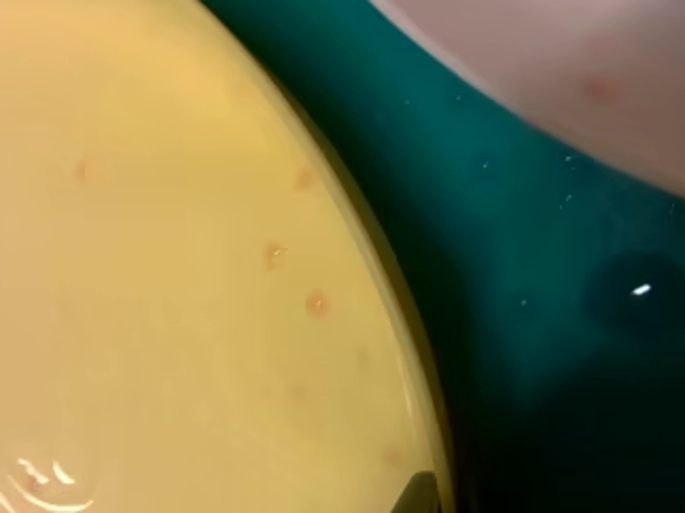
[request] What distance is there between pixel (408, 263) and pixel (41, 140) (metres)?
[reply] Somewhere around 0.080 metres.
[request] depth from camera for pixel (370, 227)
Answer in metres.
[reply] 0.103 metres or so.
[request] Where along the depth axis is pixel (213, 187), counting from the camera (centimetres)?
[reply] Roughly 11.9 centimetres from the viewpoint.
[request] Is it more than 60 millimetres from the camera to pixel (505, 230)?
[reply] yes
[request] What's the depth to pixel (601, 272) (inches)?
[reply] Close to 3.4 inches.
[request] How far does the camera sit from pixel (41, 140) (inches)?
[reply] The camera is 5.5 inches from pixel (41, 140).
